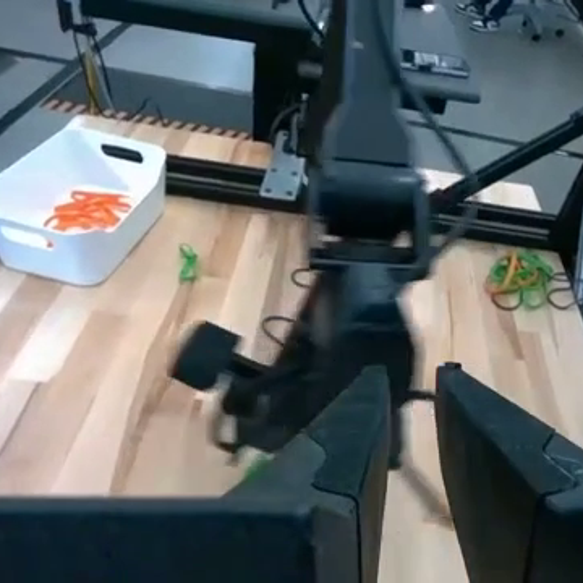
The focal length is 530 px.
**Question:** Width across the white basket, please. Report lengths in inches. Digits only.
**Answer:** 8.9

